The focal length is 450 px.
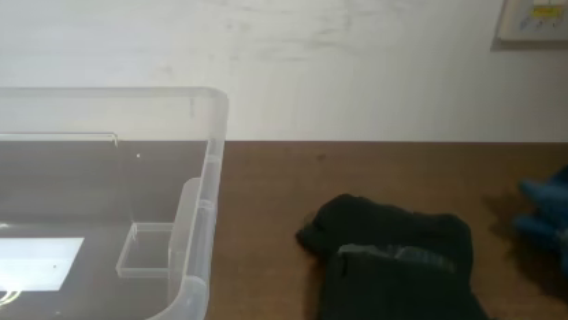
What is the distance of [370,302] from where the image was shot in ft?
1.025

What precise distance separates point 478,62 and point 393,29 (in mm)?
127

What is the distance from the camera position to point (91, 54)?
563 mm

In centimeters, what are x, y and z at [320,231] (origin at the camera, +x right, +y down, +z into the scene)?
(3.2, 6.5, 40.5)

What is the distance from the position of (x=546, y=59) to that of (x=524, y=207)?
0.793 feet

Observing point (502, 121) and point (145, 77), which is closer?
point (145, 77)

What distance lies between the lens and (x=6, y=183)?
38.6 cm

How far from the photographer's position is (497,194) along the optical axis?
1.733ft

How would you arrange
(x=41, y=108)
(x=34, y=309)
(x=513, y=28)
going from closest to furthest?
(x=34, y=309) → (x=41, y=108) → (x=513, y=28)

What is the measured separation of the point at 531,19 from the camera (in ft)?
1.980

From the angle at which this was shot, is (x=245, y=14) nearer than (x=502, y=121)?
Yes

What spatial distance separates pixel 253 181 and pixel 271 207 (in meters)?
0.061

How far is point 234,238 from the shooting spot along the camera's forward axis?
0.417 m

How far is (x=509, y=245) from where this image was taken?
43.8 centimetres

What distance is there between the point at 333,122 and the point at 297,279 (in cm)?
31.6

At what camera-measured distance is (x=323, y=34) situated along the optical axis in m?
0.589

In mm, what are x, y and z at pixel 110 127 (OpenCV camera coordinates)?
(-150, -28, 373)

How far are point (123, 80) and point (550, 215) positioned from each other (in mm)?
503

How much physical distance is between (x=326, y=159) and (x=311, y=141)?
0.059 m

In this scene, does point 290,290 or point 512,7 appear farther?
point 512,7

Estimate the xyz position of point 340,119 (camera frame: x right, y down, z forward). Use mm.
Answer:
(76, -56, 640)

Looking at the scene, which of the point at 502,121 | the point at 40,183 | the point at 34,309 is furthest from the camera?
the point at 502,121

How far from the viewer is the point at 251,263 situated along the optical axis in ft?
1.261
